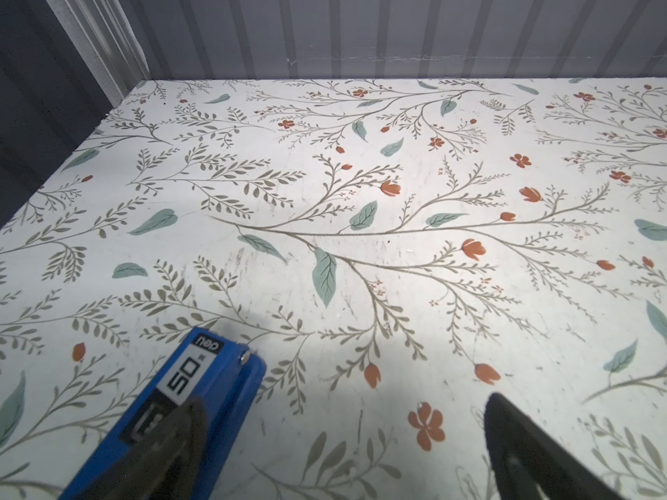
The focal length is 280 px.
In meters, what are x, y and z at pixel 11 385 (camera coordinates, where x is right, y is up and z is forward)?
(-0.161, -0.064, 0.147)

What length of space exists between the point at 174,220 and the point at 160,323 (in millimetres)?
77

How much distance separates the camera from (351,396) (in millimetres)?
135

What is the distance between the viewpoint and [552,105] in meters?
0.279

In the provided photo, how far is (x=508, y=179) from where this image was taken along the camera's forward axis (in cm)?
21.9

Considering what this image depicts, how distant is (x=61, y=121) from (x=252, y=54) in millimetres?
215

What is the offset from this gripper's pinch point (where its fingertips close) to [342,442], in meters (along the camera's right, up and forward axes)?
(0.001, -0.029, 0.031)

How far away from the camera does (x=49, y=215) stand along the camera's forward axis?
0.715ft

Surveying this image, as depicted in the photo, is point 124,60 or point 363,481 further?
point 124,60

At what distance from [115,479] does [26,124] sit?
0.348 metres

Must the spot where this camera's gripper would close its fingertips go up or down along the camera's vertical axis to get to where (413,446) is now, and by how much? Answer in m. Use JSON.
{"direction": "down", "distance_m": 0.030}

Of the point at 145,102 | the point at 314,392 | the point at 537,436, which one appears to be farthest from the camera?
the point at 145,102

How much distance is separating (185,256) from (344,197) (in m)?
0.117

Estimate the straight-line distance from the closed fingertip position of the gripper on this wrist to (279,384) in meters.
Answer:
0.056

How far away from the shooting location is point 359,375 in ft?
0.462

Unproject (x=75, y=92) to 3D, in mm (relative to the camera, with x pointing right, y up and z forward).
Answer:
(-278, 159, 314)

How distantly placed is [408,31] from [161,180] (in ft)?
1.020

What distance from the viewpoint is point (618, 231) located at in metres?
0.184

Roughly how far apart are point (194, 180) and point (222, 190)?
2.9cm

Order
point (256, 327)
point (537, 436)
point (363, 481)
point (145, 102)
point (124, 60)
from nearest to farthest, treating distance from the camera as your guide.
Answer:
point (537, 436) < point (363, 481) < point (256, 327) < point (145, 102) < point (124, 60)

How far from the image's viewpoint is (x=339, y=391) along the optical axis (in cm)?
13.7

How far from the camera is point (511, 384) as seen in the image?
0.439 ft

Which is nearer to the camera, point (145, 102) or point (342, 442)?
point (342, 442)

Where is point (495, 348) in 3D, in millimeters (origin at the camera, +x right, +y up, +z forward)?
(85, -49, 144)

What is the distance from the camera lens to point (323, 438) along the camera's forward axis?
4.96 inches

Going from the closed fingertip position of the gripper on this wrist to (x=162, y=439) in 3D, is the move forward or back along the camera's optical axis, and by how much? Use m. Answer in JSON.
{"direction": "back", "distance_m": 0.019}

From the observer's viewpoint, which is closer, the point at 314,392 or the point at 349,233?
the point at 314,392
